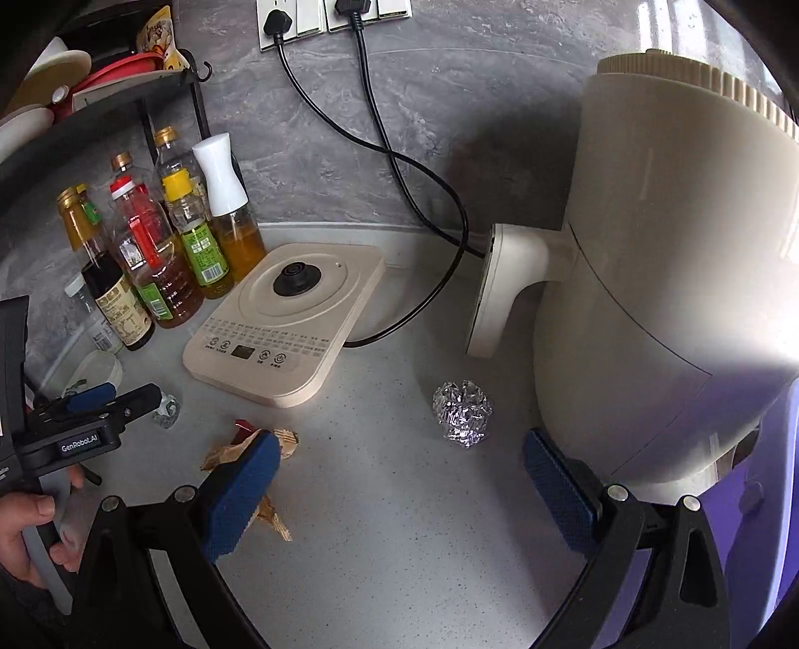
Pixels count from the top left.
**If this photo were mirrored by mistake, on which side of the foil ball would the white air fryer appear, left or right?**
Left

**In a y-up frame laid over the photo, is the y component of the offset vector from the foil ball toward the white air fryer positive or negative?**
Positive

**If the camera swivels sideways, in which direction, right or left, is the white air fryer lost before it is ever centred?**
Left

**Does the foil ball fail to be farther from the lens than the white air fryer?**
No

